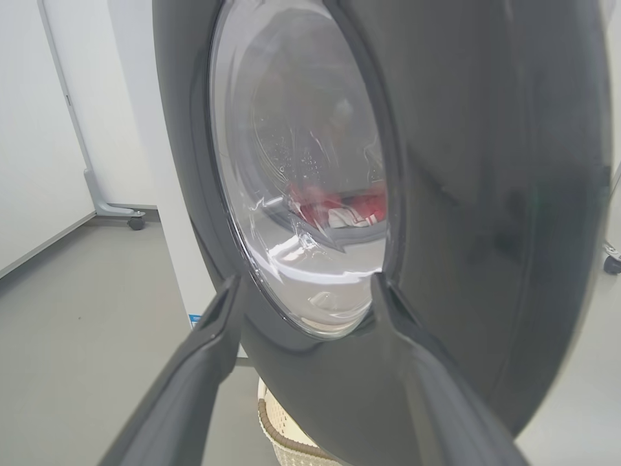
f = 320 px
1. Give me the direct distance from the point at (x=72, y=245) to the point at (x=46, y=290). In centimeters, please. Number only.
27.0
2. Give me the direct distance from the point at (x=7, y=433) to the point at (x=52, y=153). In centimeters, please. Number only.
83.3
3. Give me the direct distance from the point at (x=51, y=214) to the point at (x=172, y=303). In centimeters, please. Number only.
57.9
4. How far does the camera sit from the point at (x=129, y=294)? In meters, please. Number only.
0.855
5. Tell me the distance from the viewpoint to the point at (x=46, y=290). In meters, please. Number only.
0.866
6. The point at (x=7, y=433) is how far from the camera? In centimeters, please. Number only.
50.0
